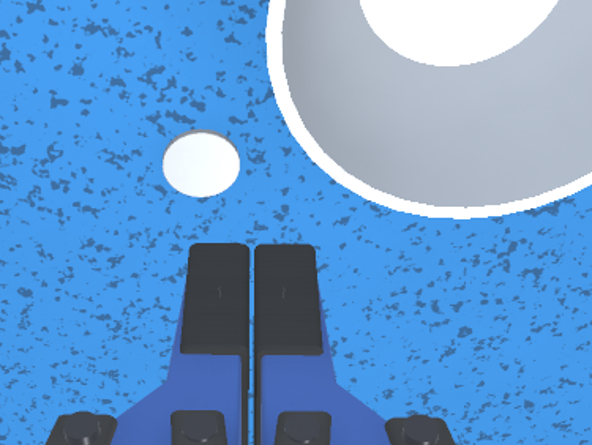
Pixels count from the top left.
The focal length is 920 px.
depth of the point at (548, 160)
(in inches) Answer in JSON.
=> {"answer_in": 8.4}
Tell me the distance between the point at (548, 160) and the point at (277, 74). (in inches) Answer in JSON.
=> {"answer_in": 2.7}
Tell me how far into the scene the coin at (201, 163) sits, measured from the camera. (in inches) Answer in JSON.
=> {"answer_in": 9.2}
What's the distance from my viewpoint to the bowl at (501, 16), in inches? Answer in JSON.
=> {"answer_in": 8.4}
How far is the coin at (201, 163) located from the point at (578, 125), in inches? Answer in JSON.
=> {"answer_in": 3.6}
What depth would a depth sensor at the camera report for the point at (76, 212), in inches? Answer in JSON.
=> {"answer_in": 9.5}
